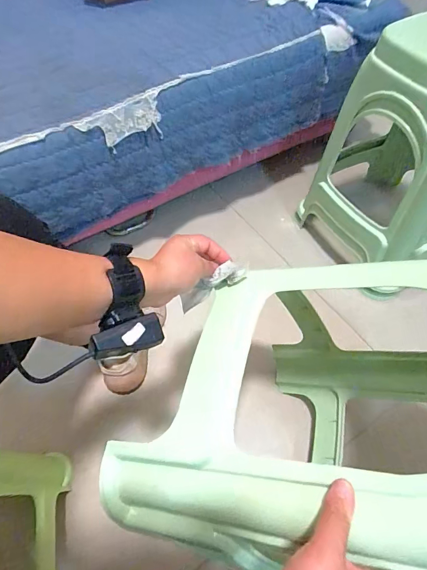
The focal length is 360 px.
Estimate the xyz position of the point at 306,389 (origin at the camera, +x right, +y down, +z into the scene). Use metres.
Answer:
(0.188, 0.212, 0.731)

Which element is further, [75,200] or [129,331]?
[75,200]

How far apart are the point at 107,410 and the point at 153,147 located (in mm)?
559

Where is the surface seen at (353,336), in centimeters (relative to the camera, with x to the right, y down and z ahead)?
(35.1, 12.9, 90.0)

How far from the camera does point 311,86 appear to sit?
3.033 feet

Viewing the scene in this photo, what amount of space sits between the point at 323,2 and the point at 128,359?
43.35 inches

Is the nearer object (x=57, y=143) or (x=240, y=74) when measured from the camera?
(x=57, y=143)

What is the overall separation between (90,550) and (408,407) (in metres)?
0.652

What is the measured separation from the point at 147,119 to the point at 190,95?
0.404 feet

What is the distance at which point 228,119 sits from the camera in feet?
2.760

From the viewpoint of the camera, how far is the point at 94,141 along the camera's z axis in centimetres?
68.6

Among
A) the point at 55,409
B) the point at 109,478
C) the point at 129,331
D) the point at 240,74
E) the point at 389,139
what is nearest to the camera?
the point at 129,331

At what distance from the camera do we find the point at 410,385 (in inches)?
23.46

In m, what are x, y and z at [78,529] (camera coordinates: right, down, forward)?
(-0.232, 0.419, 0.617)

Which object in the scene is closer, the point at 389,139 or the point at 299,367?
the point at 299,367

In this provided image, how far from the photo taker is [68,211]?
0.751 metres

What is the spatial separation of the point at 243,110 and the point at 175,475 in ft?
2.594

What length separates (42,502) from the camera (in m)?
0.572

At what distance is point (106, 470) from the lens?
40.7cm

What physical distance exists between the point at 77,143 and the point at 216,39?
0.430 metres

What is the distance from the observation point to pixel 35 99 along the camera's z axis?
26.49 inches

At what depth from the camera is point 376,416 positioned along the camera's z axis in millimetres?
770

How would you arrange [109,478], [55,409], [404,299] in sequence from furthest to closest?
[404,299], [55,409], [109,478]
